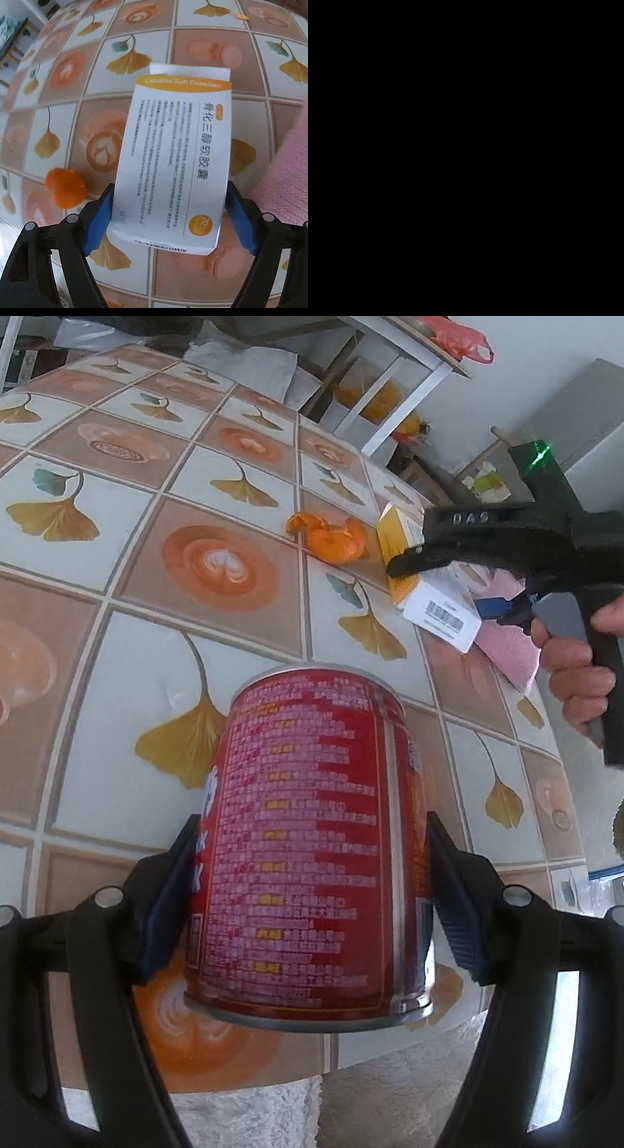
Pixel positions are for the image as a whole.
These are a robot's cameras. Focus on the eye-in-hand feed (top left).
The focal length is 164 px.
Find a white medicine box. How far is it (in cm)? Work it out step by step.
Pixel: (176, 153)
Endpoints: (121, 149), (229, 164)
Span in pixels = √((229 − 121)² + (164 − 149)²) = 109 px
True span ≈ 6.8 cm
Distance = focal length × true span / span in pixels = 164 × 6.8 / 109 = 10.2 cm
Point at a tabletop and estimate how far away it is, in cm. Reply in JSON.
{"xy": [210, 34], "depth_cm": 15.4}
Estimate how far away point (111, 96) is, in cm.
15.2
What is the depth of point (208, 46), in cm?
15.0
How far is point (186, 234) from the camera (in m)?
0.083
